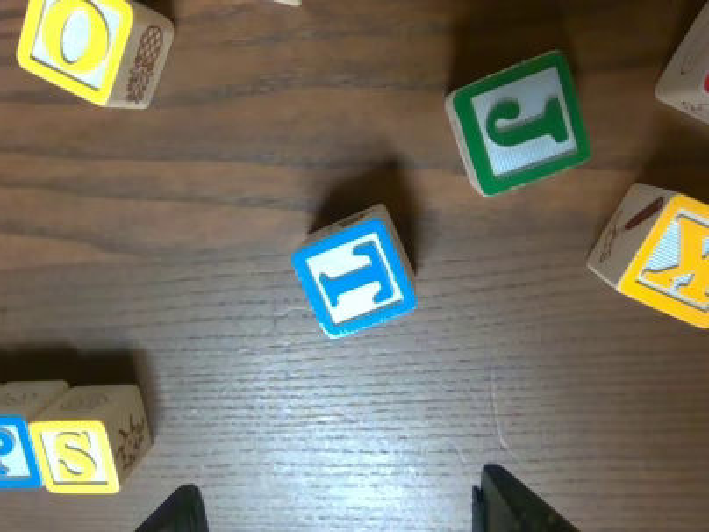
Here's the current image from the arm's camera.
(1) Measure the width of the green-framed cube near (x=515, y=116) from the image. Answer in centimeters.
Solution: 3.2cm.
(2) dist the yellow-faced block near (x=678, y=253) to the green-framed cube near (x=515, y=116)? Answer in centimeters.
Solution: 5.9cm.
